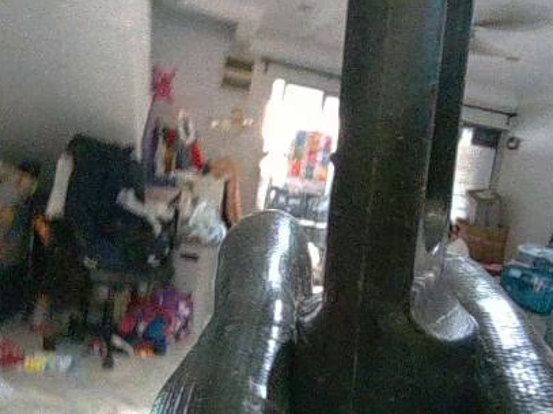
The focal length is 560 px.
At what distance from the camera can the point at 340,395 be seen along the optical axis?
6.0cm

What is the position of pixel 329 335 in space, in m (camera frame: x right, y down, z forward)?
(0.006, 0.014, 0.061)

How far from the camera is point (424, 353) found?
0.191ft

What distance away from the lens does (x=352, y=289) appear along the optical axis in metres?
0.06

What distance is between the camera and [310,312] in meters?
0.07

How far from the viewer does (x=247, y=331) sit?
0.217 feet

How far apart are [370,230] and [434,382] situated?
0.02 metres

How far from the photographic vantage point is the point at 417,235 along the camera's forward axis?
0.06 m

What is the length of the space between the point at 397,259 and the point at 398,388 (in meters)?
0.01

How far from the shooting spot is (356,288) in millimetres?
59

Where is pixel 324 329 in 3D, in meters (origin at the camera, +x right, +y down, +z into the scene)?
(0.005, 0.014, 0.062)

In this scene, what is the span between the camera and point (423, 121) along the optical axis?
0.192ft

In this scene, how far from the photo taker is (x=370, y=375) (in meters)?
0.06

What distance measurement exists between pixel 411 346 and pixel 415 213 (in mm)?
14

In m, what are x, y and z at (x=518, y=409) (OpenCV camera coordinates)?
(0.026, 0.021, 0.056)
